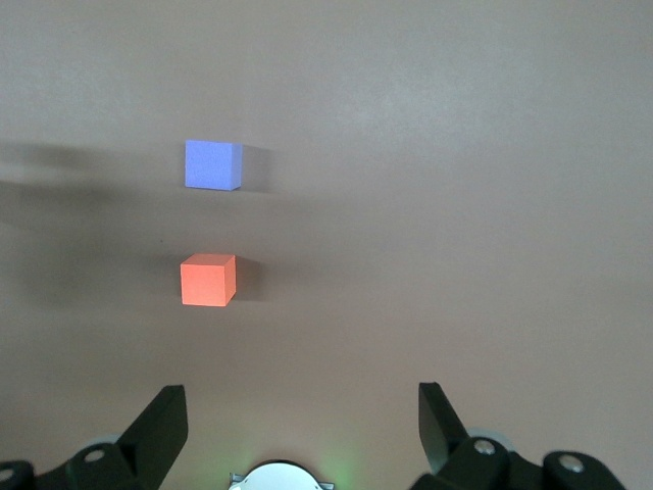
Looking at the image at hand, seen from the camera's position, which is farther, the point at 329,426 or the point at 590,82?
the point at 329,426

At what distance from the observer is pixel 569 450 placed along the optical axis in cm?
66.4

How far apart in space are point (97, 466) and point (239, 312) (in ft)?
1.740

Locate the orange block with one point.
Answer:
(207, 280)

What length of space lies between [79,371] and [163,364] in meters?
0.147

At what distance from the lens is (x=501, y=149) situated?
21.55 inches

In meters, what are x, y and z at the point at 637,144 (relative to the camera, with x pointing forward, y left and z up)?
(0.540, -0.425, 0.141)

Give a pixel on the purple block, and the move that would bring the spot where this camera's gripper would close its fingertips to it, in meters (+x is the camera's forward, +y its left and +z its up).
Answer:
(211,164), offset (0.340, 0.139, 0.164)

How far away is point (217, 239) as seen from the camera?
0.592 metres

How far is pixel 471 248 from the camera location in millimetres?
583

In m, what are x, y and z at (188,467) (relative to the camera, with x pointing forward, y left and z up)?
(0.697, 0.251, -0.392)

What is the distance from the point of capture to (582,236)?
574mm

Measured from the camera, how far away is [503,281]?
59.4 cm

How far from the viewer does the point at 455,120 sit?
21.26 inches

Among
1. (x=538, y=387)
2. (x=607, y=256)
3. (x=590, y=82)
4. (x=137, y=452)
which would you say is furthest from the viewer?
(x=538, y=387)

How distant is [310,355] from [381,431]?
0.602 ft

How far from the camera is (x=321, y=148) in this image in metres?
0.555

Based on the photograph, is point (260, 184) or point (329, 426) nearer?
point (260, 184)

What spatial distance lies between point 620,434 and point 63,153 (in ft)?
3.226
